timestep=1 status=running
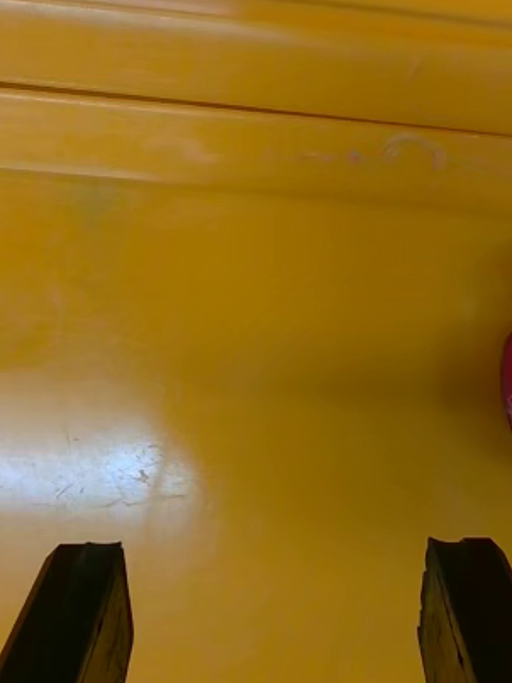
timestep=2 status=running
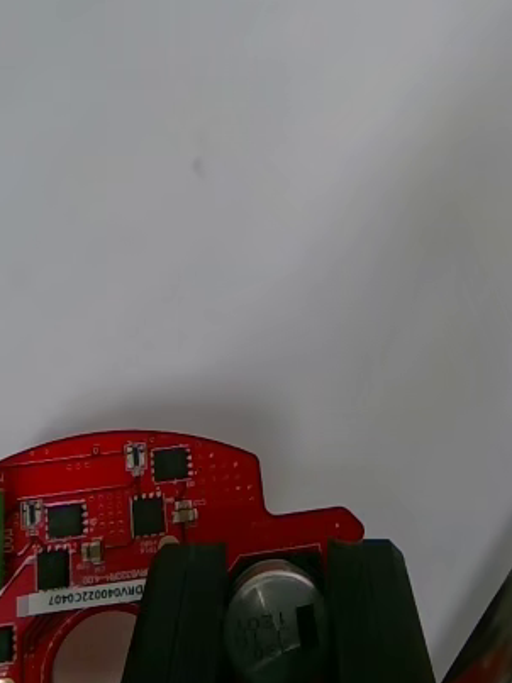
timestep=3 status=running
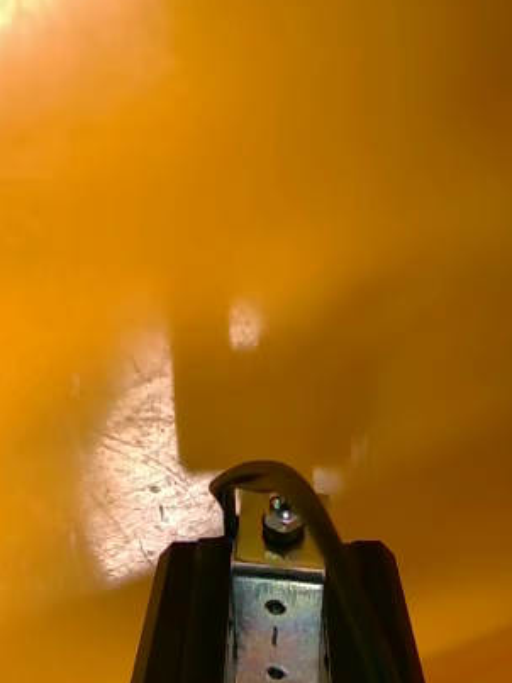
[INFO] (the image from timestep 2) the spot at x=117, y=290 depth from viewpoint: 14.3 cm
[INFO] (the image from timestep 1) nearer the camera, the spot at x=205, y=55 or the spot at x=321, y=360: The spot at x=205, y=55
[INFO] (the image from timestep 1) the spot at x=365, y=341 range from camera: 20.8 cm
